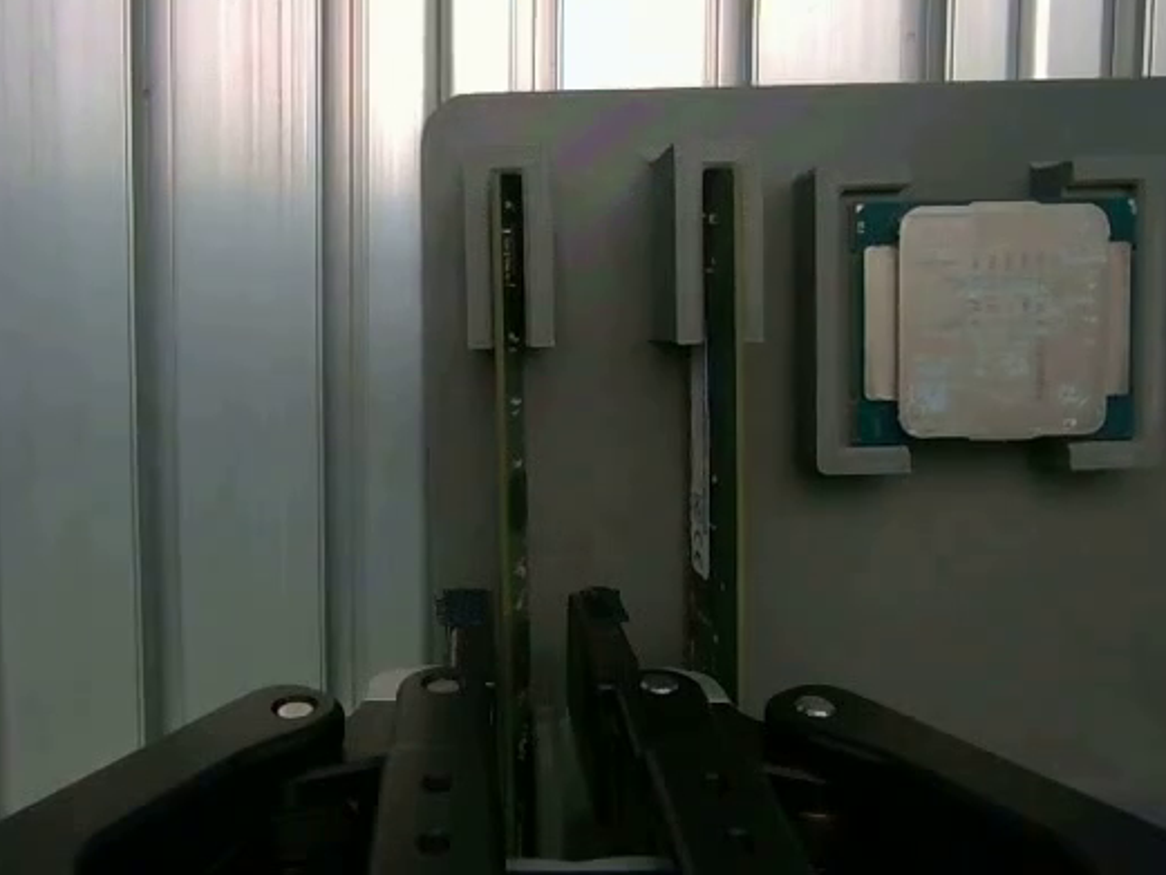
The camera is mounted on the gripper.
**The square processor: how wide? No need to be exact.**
about 4cm

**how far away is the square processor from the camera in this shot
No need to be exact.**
about 16cm

